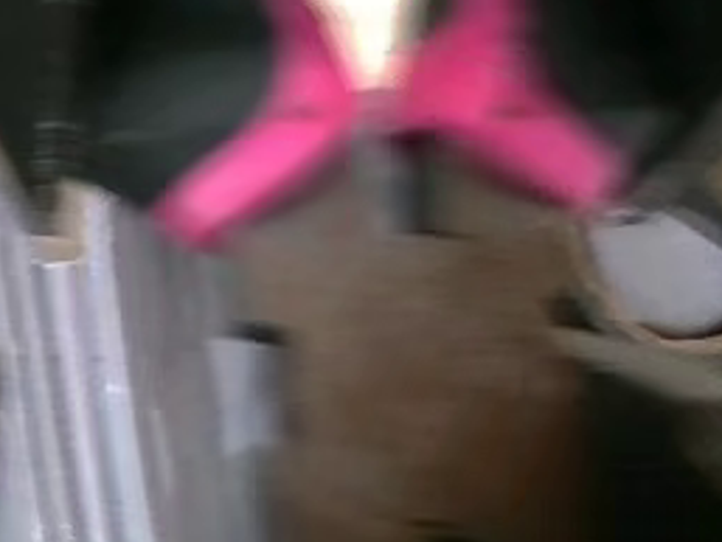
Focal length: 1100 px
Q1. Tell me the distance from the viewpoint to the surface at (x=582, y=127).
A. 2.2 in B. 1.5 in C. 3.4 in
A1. C

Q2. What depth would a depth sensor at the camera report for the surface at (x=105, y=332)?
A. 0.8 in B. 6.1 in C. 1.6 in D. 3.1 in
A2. B

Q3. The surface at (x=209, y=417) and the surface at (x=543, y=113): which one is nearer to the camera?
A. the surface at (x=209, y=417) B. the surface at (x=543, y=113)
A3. B

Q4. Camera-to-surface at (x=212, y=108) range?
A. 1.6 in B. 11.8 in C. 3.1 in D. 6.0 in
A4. C

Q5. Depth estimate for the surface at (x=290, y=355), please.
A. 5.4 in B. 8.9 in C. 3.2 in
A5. C

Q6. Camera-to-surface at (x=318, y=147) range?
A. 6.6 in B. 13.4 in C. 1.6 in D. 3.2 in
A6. D

